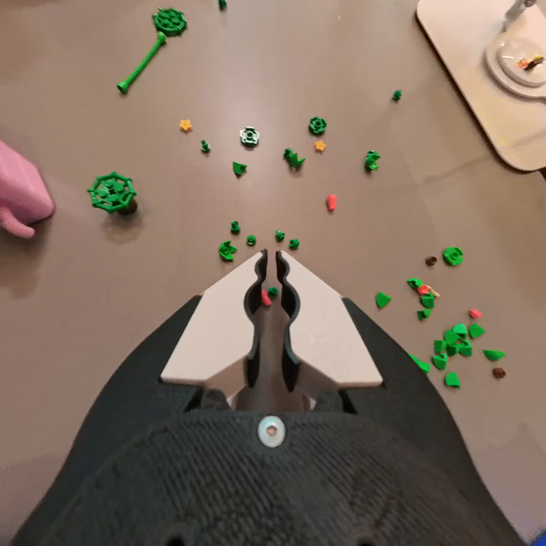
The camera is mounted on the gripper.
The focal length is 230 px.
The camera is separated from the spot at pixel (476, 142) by 8.9 in.
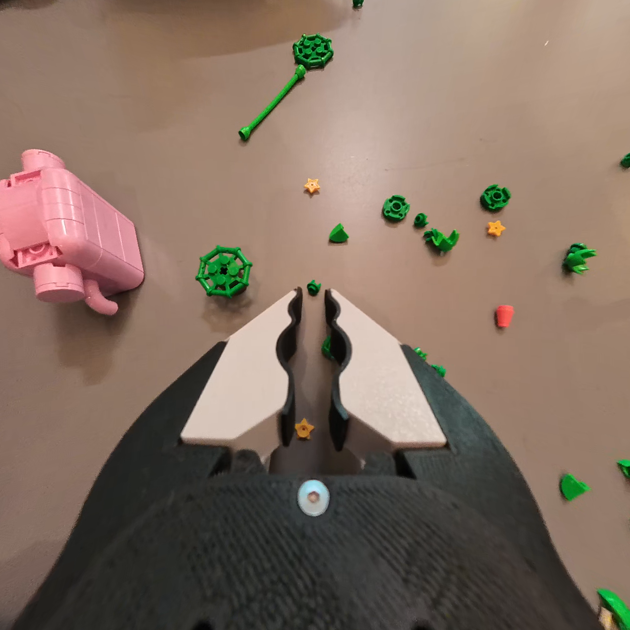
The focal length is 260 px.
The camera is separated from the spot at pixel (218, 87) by 7.5 in.
